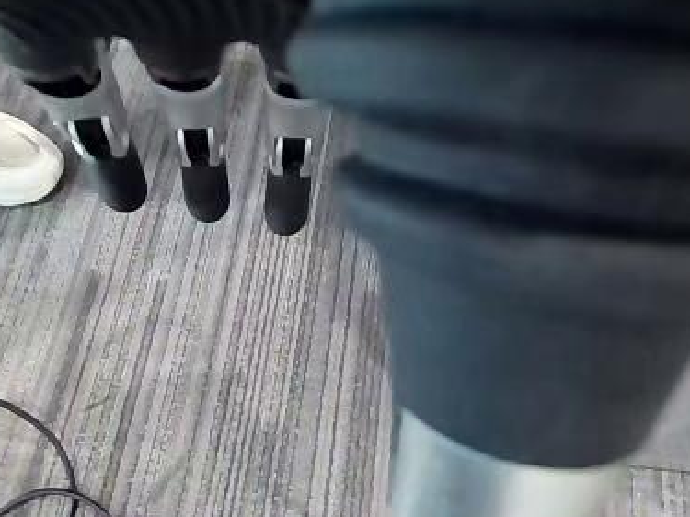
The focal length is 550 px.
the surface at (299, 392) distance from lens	528 mm.
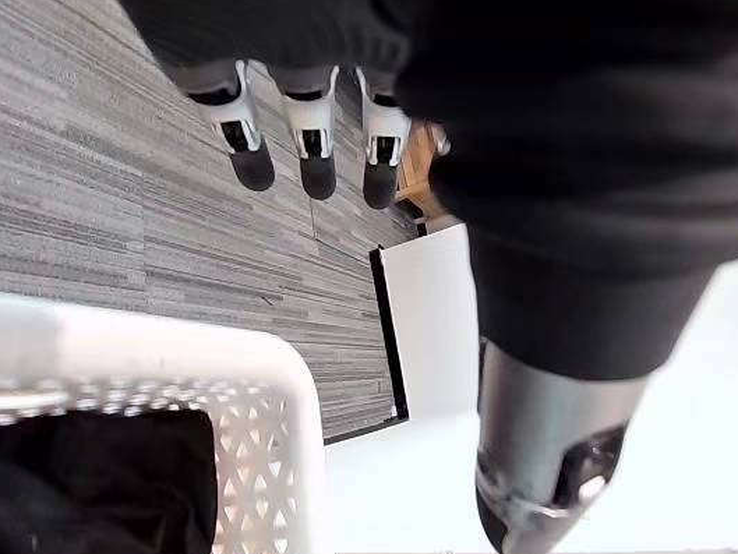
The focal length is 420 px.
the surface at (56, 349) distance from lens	133 mm.
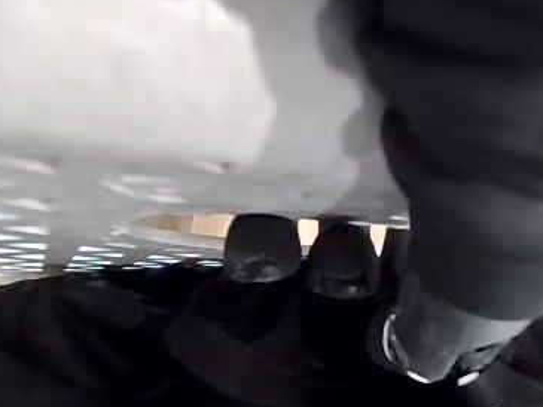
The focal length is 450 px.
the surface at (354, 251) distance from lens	117 mm.
